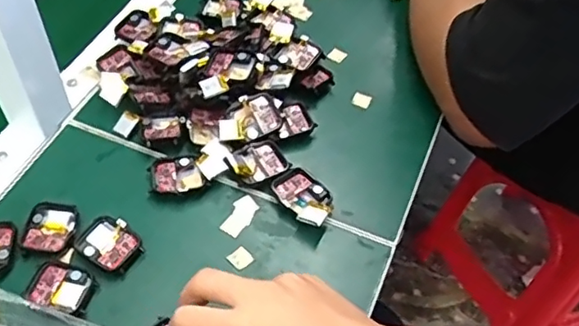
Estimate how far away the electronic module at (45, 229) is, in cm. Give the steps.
Edge pixels: (24, 229), (76, 229)
Actual size ≈ 4.0 cm
Apparent size = 76 − 24 = 52 px
Focal length ≈ 580 px
Distance = focal length × actual size ÷ apparent size = 580 × 4.0 ÷ 52 = 44.6 cm
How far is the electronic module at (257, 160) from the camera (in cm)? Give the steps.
Edge pixels: (234, 175), (280, 152)
Actual size ≈ 4.2 cm
Apparent size = √((280 − 234)² + (175 − 152)²) = 51 px
Distance = focal length × actual size ÷ apparent size = 580 × 4.2 ÷ 51 = 47.8 cm
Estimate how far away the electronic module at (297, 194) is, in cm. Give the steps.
Edge pixels: (281, 175), (327, 218)
Actual size ≈ 5.0 cm
Apparent size = √((327 − 281)² + (218 − 175)²) = 63 px
Distance = focal length × actual size ÷ apparent size = 580 × 5.0 ÷ 63 = 46.0 cm
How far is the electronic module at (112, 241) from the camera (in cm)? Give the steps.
Edge pixels: (88, 226), (130, 265)
Actual size ≈ 4.3 cm
Apparent size = √((130 − 88)² + (265 − 226)²) = 57 px
Distance = focal length × actual size ÷ apparent size = 580 × 4.3 ÷ 57 = 43.8 cm
